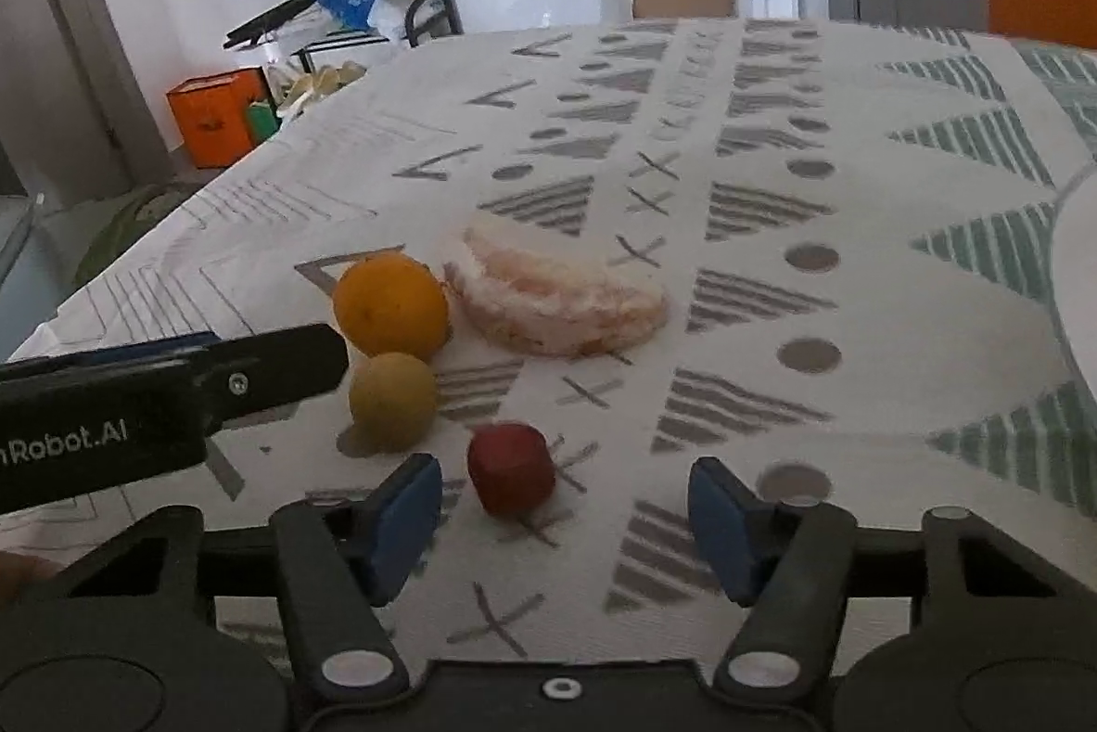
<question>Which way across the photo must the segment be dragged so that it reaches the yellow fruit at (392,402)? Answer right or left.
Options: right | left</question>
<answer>left</answer>
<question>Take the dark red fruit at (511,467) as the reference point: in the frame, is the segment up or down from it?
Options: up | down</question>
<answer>up</answer>
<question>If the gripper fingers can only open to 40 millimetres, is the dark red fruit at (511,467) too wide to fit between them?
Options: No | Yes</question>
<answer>No</answer>
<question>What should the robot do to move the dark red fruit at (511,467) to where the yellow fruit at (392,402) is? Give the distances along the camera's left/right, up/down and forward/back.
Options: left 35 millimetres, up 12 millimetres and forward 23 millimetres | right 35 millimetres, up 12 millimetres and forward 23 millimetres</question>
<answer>left 35 millimetres, up 12 millimetres and forward 23 millimetres</answer>
